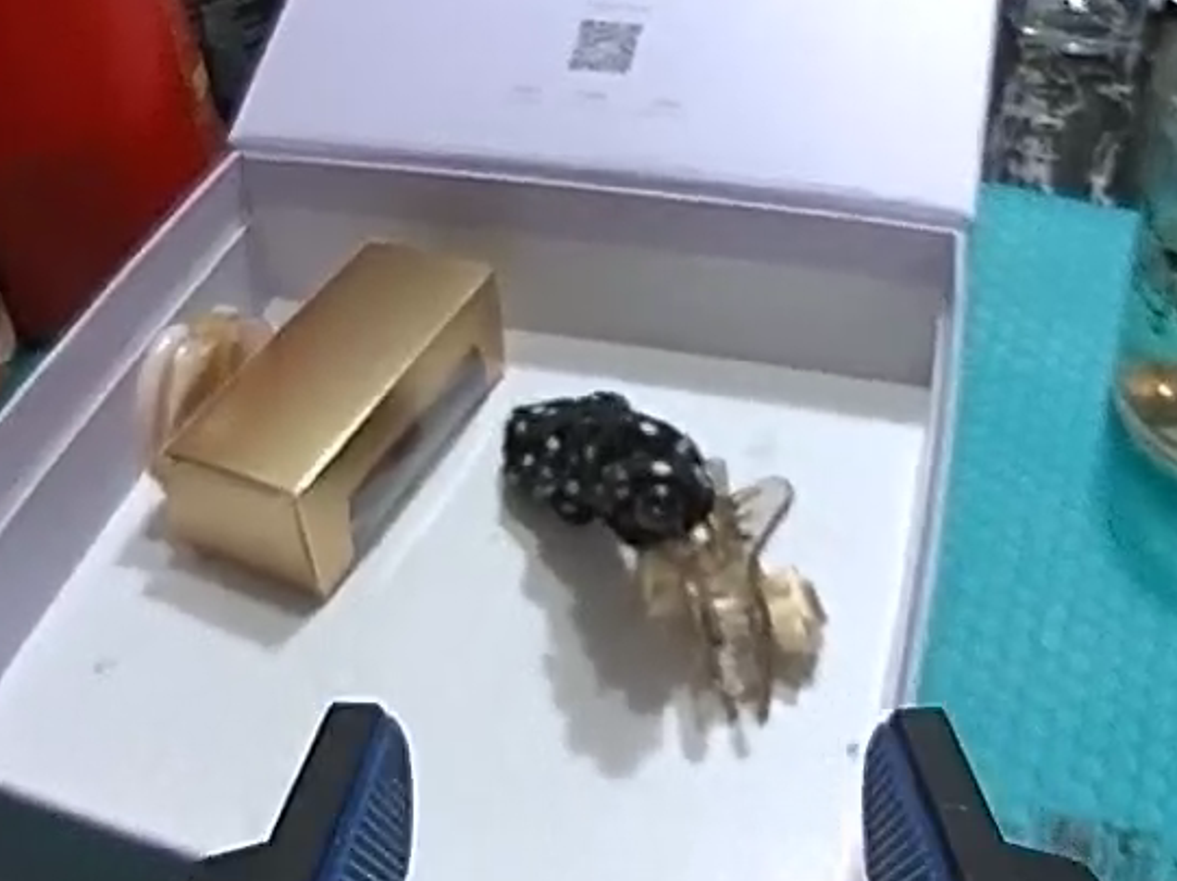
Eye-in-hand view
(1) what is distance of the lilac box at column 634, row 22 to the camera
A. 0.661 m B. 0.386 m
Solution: B
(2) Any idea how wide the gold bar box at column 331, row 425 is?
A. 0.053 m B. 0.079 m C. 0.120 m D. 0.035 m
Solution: A
